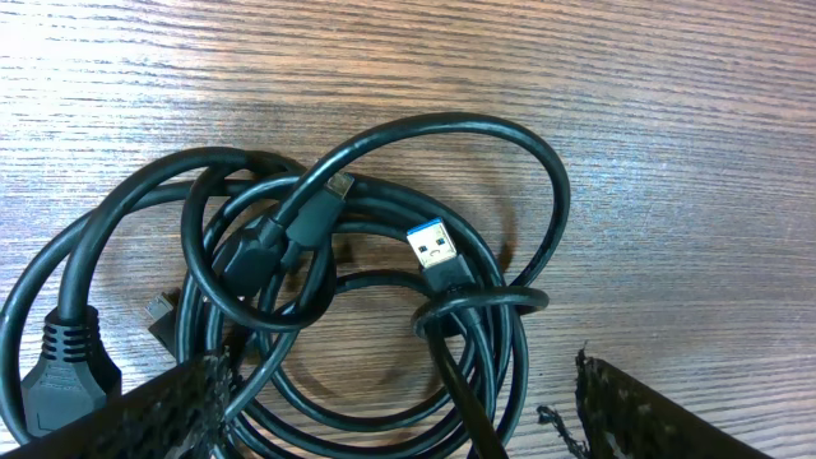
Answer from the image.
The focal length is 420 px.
Should you shift left or right to be lined up with the plug at <72, 381>? Reply in plain English.
For the plug at <72, 381>, it's left.
